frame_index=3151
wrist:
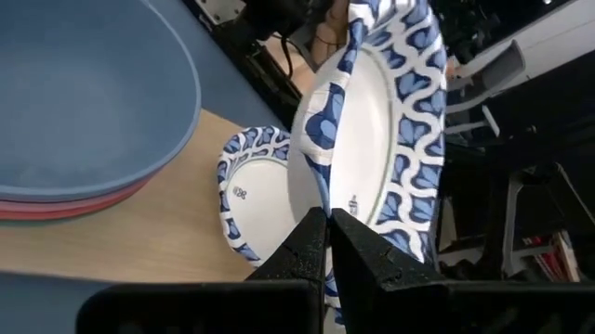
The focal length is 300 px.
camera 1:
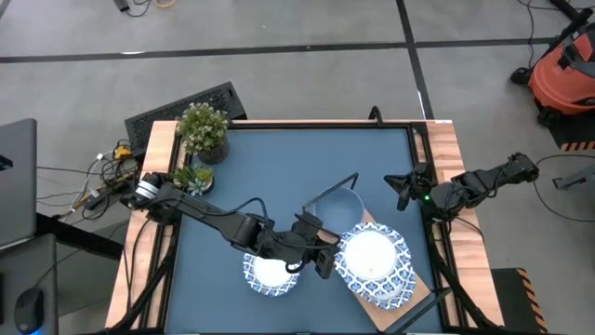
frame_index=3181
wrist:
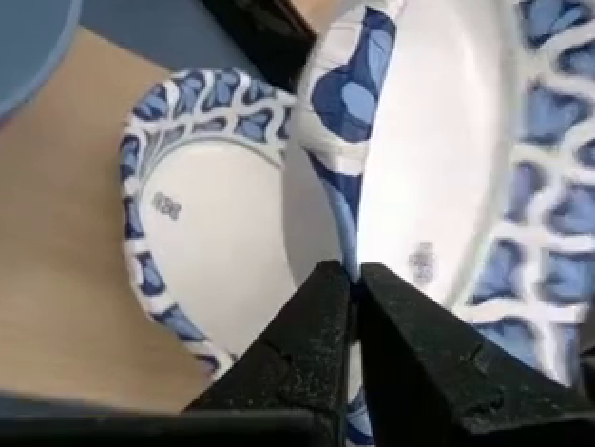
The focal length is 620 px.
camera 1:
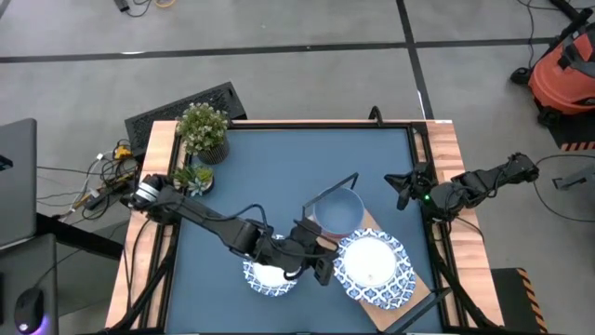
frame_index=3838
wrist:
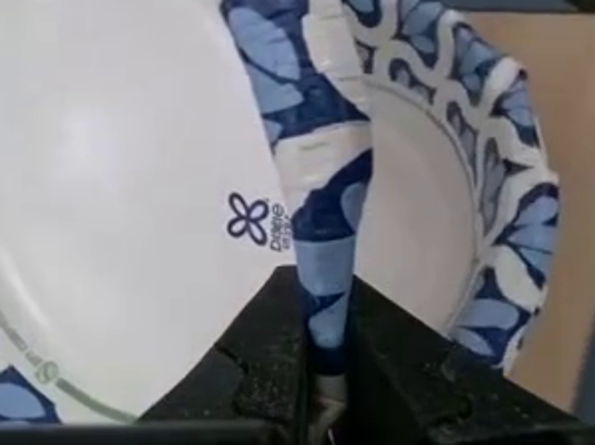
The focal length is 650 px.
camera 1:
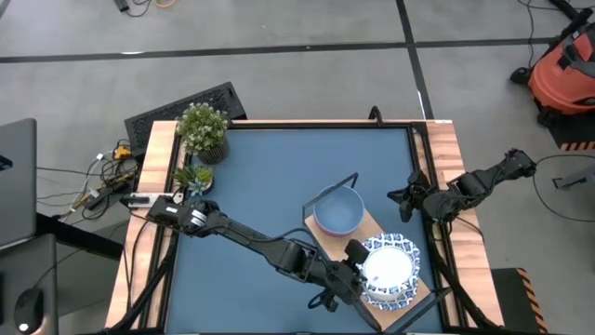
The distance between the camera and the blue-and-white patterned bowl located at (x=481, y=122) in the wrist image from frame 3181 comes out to 19 centimeters.
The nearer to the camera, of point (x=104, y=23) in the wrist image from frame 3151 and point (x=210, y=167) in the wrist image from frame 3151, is point (x=104, y=23) in the wrist image from frame 3151.
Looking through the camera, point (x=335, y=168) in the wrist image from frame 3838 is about 8 centimeters away.
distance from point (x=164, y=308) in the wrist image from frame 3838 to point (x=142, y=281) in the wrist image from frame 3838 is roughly 1 centimeter
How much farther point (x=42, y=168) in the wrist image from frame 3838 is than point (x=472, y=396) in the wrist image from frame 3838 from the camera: 9 centimeters.
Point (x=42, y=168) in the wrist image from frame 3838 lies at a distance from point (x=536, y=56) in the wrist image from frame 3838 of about 18 centimeters.
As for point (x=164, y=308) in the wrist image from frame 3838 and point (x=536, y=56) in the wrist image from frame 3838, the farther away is point (x=536, y=56) in the wrist image from frame 3838.
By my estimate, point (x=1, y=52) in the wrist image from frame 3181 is 20 centimeters from the camera.
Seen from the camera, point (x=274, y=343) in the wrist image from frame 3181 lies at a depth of 8 centimeters.
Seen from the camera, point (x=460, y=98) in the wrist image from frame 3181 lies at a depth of 18 centimeters.
